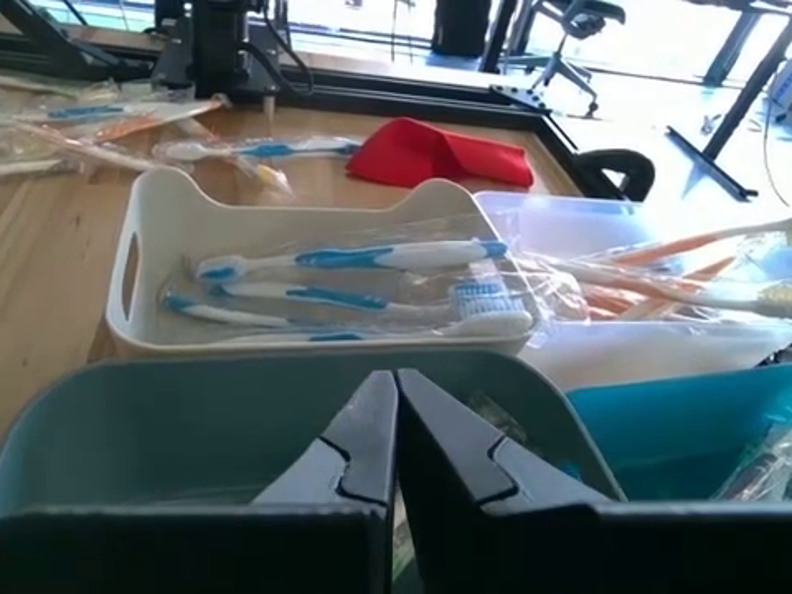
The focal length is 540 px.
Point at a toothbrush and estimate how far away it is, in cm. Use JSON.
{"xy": [433, 254], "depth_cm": 28.3}
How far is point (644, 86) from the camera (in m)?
3.605
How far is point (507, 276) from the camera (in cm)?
26.1
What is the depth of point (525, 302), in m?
0.244
